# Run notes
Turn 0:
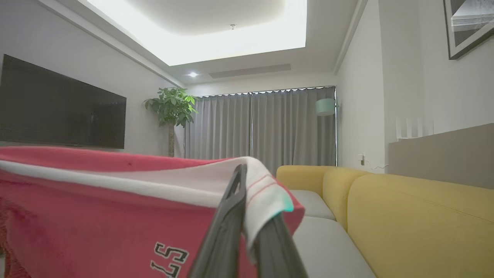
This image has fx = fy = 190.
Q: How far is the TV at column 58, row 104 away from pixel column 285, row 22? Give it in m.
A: 2.6
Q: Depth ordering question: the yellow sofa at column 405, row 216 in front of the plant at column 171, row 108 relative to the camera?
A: yes
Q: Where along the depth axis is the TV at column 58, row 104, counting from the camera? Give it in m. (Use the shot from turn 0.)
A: 1.8
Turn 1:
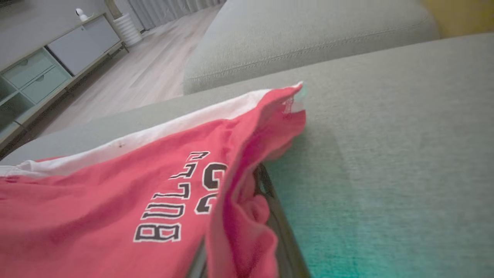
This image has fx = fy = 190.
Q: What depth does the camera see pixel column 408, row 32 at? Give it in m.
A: 0.3
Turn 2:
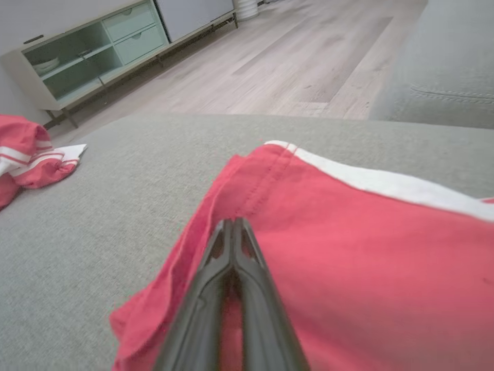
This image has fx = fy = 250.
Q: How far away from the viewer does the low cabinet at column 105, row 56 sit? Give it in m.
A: 1.8
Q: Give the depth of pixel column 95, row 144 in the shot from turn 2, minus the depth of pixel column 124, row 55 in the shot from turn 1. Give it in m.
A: -2.1
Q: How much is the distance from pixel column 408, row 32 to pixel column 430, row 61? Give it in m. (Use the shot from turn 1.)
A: 0.2
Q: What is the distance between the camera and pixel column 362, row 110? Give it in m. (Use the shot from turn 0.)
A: 1.9
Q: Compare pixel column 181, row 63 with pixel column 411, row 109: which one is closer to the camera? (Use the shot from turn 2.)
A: pixel column 411, row 109
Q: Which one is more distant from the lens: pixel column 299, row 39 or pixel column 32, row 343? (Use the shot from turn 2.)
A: pixel column 299, row 39
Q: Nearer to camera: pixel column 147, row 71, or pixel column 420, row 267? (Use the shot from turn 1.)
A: pixel column 420, row 267
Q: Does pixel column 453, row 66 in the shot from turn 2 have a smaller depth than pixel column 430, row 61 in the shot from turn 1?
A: no
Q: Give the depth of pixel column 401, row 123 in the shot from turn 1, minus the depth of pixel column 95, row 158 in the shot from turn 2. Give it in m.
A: -0.2
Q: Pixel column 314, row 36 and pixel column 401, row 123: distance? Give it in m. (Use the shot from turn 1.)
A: 0.3
